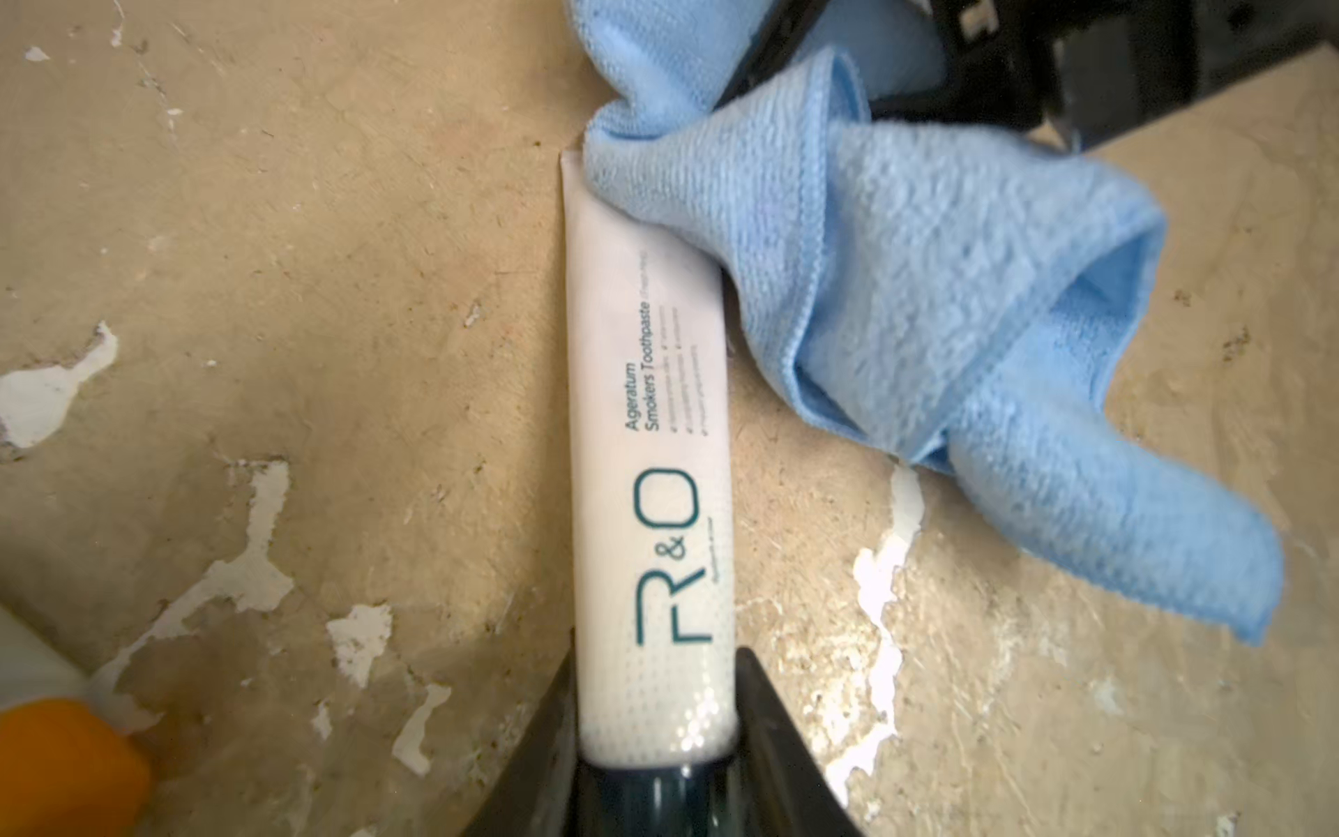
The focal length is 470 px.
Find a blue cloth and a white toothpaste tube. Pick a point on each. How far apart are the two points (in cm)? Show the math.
Blue cloth: at (941, 259), depth ≈ 8.6 cm
White toothpaste tube: at (653, 524), depth ≈ 8.4 cm
Difference across the image ≈ 7.0 cm
Depth difference = 8.6 − 8.4 = 0.2 cm
Straight-line distance = √(difference across the image² + depth difference²) = √(7.0² + 0.2²) = 7.0 cm
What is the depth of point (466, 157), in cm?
14.7
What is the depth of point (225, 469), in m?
0.113
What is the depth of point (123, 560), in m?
0.105
